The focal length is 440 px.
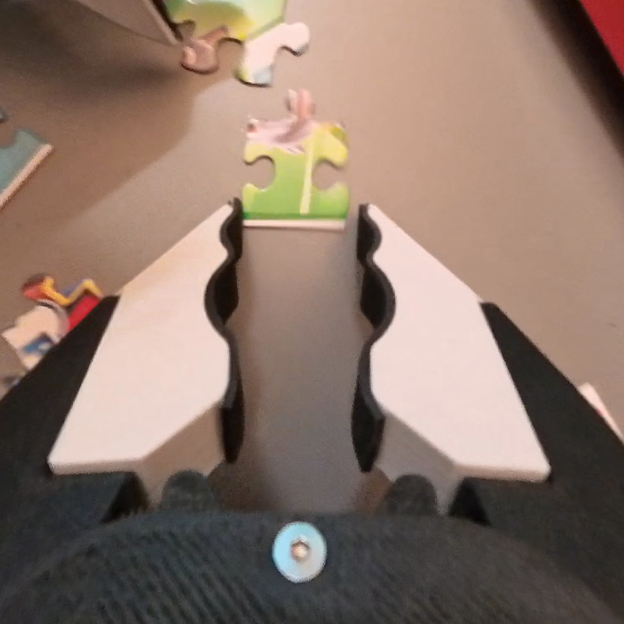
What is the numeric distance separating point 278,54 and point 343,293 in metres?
0.090

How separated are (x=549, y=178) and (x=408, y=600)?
159 millimetres

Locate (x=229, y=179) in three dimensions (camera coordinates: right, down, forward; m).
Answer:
(-0.029, -0.047, 0.151)

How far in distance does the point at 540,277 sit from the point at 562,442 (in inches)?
4.41

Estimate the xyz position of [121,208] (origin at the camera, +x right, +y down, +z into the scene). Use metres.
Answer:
(-0.066, -0.036, 0.148)

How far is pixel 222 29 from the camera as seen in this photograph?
14.5cm

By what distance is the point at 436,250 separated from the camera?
0.529 feet

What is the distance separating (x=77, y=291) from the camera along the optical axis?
0.487ft

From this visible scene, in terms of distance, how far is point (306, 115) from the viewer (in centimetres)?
15.2

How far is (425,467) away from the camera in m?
0.071

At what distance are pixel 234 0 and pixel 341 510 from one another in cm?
18.5

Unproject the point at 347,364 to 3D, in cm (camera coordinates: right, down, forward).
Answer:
(1.3, 1.7, 16.1)

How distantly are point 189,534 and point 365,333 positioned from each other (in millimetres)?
112

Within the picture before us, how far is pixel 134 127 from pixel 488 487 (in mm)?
147

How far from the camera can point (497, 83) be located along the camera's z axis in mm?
158

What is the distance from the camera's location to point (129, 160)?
0.146 metres

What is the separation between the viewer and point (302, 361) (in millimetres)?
159

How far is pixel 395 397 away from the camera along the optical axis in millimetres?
75
